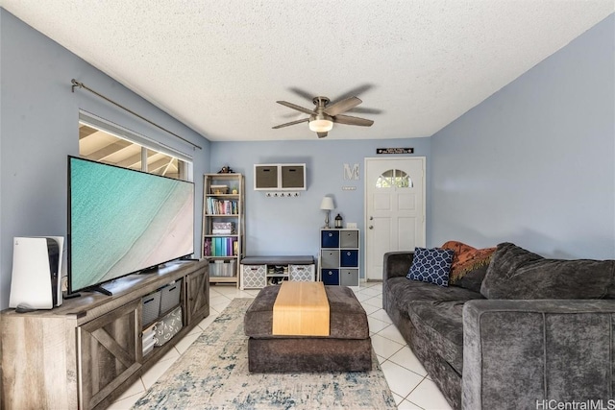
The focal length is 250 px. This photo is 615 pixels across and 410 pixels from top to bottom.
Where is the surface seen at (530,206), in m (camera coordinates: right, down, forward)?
(1.94, 0.02, 2.15)

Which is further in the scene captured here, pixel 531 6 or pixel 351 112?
pixel 351 112

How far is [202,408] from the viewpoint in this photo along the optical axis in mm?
1493

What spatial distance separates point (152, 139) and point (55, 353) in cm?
214

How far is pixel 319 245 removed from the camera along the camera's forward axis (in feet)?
13.8

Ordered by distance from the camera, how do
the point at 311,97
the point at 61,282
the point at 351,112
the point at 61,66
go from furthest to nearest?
1. the point at 351,112
2. the point at 311,97
3. the point at 61,66
4. the point at 61,282

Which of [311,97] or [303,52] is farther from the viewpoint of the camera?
[311,97]

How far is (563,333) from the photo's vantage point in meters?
1.17

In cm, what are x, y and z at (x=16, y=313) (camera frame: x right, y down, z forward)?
(-156, 58, 133)

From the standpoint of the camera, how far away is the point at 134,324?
173 cm

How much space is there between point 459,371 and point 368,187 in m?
3.09

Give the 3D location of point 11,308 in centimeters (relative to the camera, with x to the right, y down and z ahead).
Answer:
(-165, 58, 138)

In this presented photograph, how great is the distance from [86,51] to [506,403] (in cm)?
336

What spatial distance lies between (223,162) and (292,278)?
2.30 meters

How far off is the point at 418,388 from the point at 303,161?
336cm

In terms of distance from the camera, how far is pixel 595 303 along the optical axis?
122 cm

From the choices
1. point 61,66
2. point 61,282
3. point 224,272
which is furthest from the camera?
point 224,272

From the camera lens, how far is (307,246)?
426cm

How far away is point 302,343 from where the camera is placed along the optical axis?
180cm

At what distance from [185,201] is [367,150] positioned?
2.95 meters

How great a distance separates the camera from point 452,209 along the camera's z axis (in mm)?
3525

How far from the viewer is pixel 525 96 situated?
2.19 meters

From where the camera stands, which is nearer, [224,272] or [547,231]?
[547,231]
